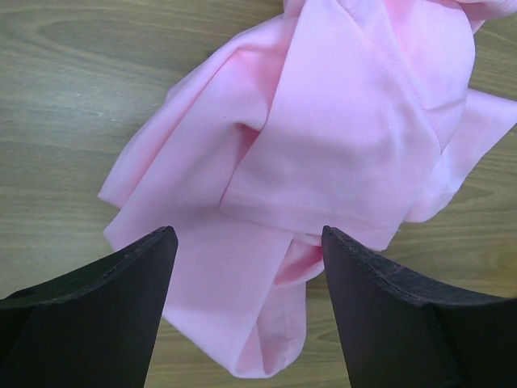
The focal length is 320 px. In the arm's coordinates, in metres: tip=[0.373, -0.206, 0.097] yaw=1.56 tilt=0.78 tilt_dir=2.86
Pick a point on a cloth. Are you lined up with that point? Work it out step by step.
Cloth: at (336, 115)
Spot straight below the gripper: (232, 215)
Gap right in the picture ≈ 0.052 m
Gap up in the picture ≈ 0.058 m
Picture right, in the arm's axes = (cos(yaw), sin(yaw)) = (cos(1.56), sin(1.56)) = (0.011, 1.000)
Picture up, in the arm's axes = (-sin(yaw), cos(yaw)) = (-1.000, 0.011)
Move = gap right × picture right + gap up × picture up = 0.052 × (0.011, 1.000) + 0.058 × (-1.000, 0.011) = (-0.057, 0.053) m
Target = tip + move = (0.373, -0.206) + (-0.057, 0.053) = (0.316, -0.153) m
Distance to move = √((-0.057)² + 0.053²) = 0.078 m
Lined up (within 0.02 m)? 0.078 ≥ 0.02, so no
